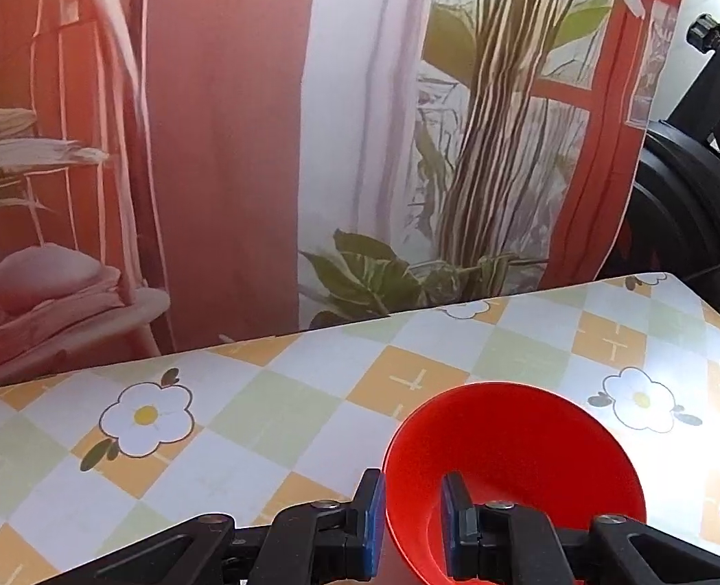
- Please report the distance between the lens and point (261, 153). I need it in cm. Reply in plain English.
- From where the picture was taken, point (261, 153) is about 37.3 centimetres away.
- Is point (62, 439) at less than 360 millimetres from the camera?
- yes
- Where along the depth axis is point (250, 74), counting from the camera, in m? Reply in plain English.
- The camera is separated from point (250, 74) by 0.327 metres.
